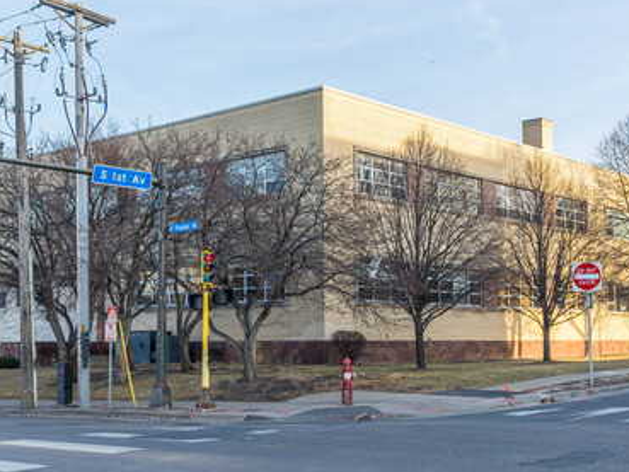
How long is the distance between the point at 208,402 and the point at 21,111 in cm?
1025

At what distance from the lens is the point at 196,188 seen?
28.0 meters

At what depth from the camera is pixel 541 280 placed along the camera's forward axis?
4045cm

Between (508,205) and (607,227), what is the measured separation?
932 centimetres

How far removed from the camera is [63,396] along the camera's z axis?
25.9 meters

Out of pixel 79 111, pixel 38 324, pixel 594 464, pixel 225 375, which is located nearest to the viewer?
pixel 594 464

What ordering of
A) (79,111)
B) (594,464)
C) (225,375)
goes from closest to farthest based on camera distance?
(594,464)
(79,111)
(225,375)

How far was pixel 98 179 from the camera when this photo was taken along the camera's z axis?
2048 cm

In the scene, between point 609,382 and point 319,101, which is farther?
point 319,101

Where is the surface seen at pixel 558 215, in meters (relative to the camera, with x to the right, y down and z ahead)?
(11.87, -1.00, 46.28)

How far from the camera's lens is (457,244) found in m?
33.0

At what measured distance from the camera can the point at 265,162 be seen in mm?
32409

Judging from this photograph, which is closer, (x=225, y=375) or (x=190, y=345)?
(x=225, y=375)

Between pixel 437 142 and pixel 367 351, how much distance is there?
9.76m

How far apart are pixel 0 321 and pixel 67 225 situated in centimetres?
2349

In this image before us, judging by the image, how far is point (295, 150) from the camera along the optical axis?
3280 cm

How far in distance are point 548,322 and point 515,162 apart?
873 centimetres

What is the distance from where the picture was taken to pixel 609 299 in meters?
46.4

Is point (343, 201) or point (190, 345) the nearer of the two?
point (343, 201)

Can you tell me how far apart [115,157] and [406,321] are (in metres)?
15.6

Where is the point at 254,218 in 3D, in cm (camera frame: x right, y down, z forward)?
(-167, -48, 2584)

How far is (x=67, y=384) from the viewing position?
26.0m

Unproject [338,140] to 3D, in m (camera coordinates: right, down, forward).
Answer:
(0.93, -3.75, 36.67)
